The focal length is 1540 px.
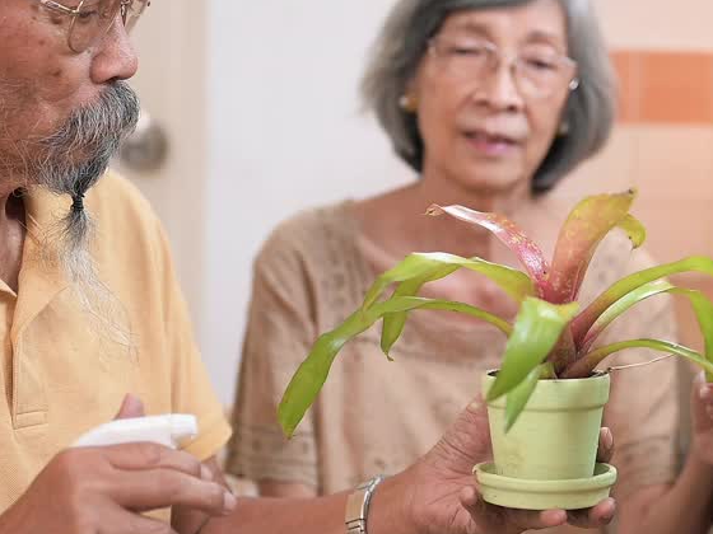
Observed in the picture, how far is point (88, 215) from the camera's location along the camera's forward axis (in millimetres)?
1497

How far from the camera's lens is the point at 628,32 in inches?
123

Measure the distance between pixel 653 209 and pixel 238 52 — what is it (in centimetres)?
95

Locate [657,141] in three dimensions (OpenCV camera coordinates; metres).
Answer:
(0.62, -0.26, 3.16)

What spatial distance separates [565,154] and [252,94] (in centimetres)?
87

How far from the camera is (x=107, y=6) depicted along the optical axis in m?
1.33

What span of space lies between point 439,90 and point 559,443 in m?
0.87

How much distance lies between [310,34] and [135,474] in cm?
178

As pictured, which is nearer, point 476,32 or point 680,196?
point 476,32

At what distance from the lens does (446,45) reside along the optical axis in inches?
77.6

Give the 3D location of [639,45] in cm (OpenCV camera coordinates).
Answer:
(58, -46, 313)

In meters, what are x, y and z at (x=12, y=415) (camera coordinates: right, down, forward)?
(-0.30, 0.13, 1.36)

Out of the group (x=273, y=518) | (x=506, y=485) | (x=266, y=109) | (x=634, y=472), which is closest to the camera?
(x=506, y=485)

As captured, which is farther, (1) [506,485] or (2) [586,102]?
(2) [586,102]

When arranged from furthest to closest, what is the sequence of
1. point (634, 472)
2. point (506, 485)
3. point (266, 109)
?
1. point (266, 109)
2. point (634, 472)
3. point (506, 485)

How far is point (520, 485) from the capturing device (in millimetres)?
1173

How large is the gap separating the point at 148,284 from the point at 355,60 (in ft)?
4.47

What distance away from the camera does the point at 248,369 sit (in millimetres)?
1950

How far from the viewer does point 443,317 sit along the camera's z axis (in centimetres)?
193

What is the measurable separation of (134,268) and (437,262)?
444 millimetres

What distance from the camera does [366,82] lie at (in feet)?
6.92

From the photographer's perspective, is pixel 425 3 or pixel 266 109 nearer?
pixel 425 3

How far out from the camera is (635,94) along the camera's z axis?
10.3 feet
